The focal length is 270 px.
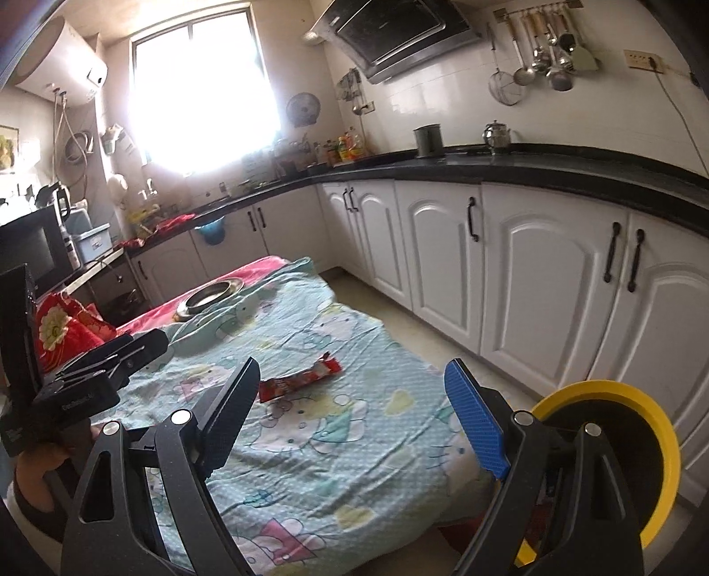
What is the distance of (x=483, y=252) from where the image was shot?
69.8cm

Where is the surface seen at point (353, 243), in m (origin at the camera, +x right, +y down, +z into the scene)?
(0.008, -0.262, 1.502)

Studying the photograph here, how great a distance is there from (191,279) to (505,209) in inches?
63.97

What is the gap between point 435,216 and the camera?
32.37 inches

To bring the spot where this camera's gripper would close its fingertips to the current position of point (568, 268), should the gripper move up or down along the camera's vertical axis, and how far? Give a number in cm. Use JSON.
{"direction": "up", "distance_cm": 8.7}

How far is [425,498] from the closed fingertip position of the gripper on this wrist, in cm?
16.3

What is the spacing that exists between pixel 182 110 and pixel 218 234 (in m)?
1.275

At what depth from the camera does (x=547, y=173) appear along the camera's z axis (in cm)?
40.9

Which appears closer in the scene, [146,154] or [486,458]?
[486,458]

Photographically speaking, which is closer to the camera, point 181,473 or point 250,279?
point 181,473

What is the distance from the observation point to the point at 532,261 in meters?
0.553

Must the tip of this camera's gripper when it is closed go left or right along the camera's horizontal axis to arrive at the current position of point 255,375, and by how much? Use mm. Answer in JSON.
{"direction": "left", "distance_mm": 44}

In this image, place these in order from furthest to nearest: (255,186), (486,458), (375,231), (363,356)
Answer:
(255,186)
(375,231)
(363,356)
(486,458)

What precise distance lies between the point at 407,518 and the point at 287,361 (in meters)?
0.269

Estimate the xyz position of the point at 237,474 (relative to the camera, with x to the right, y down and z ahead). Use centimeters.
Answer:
(-12.2, 19.4, 22.1)

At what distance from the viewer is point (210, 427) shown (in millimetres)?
71

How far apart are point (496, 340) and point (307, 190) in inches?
54.19

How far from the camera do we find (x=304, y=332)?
0.429m

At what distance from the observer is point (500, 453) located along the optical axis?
0.206 ft

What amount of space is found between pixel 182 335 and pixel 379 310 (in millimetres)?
1101

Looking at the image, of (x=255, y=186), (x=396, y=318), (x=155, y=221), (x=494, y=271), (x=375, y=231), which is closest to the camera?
(x=494, y=271)

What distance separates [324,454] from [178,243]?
61.57 inches

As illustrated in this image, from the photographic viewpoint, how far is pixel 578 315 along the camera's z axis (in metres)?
0.470

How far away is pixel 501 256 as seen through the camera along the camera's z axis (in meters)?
0.642

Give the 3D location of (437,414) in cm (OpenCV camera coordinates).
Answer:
(8.8, 12.8, 25.3)

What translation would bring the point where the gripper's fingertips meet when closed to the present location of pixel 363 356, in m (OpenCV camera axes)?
(0.013, 0.050, 0.225)
